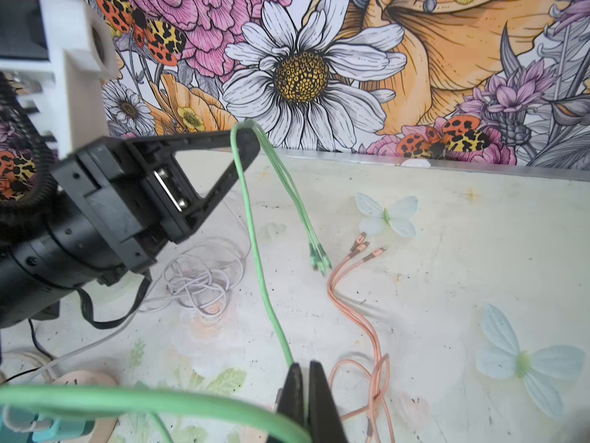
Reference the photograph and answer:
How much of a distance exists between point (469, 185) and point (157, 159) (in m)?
0.467

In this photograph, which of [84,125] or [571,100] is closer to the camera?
[84,125]

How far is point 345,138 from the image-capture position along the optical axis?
0.508 metres

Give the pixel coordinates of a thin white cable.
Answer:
(195, 280)

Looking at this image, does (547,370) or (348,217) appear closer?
(547,370)

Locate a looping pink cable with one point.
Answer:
(377,370)

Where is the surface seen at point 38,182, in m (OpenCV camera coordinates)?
(-0.154, -0.022, 0.158)

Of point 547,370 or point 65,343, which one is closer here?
point 547,370

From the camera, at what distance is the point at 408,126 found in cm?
45.1

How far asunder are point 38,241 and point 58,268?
18 mm

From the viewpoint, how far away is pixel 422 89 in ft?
1.305

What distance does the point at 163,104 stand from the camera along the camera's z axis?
1.915ft

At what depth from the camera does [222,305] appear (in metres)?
0.374

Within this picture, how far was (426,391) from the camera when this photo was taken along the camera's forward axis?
0.273 m

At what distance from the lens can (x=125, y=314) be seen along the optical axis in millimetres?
372

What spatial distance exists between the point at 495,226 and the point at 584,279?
11.5 centimetres

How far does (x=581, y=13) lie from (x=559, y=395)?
410 millimetres

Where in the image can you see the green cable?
(257, 264)

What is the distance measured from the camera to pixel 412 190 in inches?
17.00

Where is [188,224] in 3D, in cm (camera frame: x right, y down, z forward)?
(-7.2, 0.2, 17.3)
